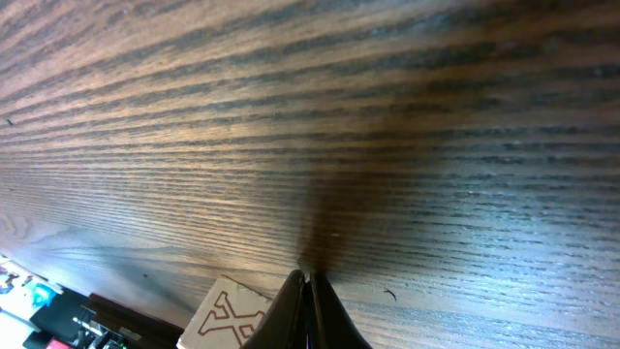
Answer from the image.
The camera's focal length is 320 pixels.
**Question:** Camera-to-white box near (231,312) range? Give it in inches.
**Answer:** 4.9 inches.

